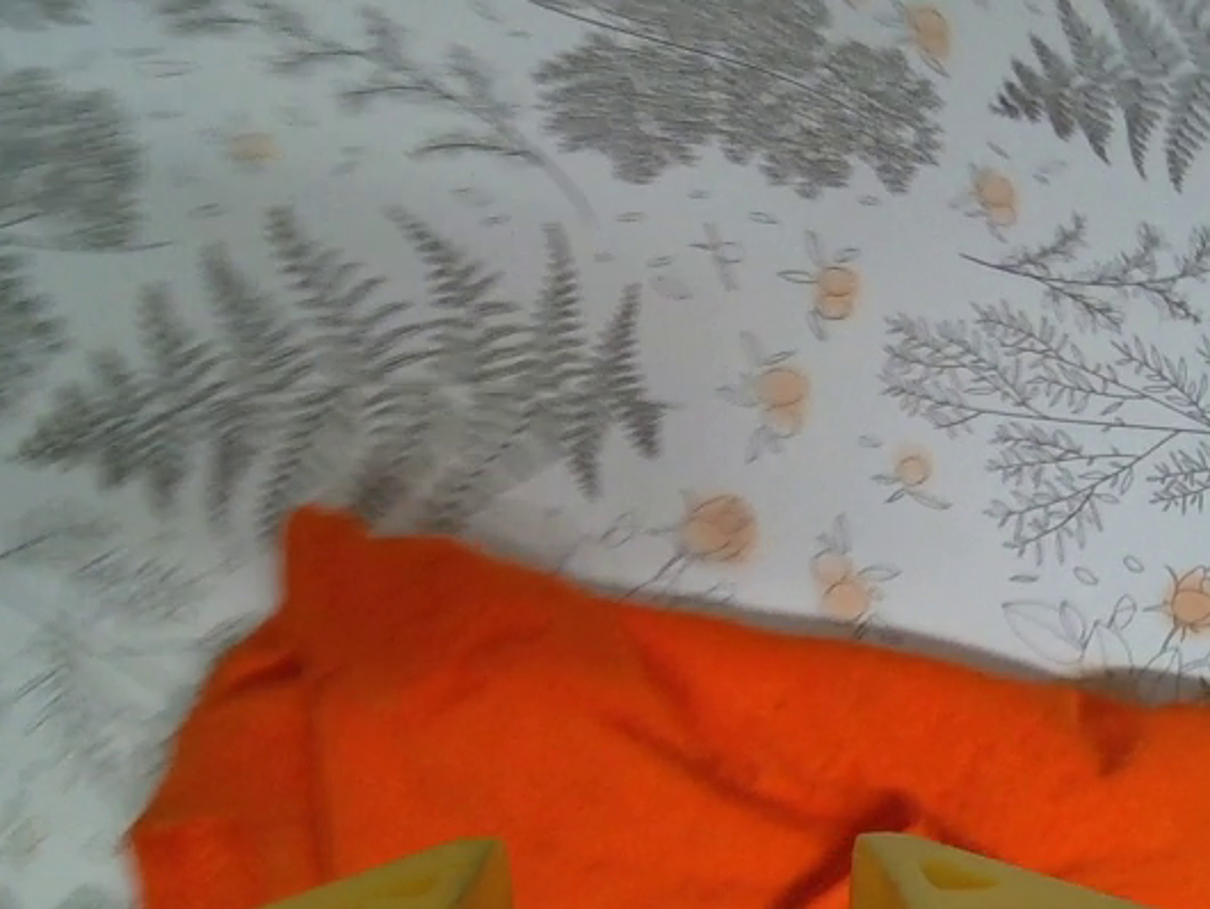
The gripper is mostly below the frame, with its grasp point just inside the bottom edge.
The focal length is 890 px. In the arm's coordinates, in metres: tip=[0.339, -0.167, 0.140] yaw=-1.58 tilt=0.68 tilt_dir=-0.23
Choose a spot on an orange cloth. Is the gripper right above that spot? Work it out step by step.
Orange cloth: at (681, 770)
Spot straight below the gripper: (596, 800)
Offset right in the picture ~ 0.020 m
Offset up in the picture ~ 0.006 m
Picture right, in the arm's axes = (cos(yaw), sin(yaw)) = (cos(-1.58), sin(-1.58)) = (-0.009, -1.000)
Picture up, in the arm's axes = (-sin(yaw), cos(yaw)) = (1.000, -0.009)
Move = offset right * picture right + offset up * picture up = 0.020 * (-0.009, -1.000) + 0.006 * (1.000, -0.009) = (0.006, -0.020) m
Target = tip + move = (0.339, -0.167) + (0.006, -0.020) = (0.345, -0.187) m
Length of the move = sqrt(0.006**2 + (-0.020)**2) = 0.021 m
Lined up (within 0.02 m)? 0.021 >= 0.02, so no
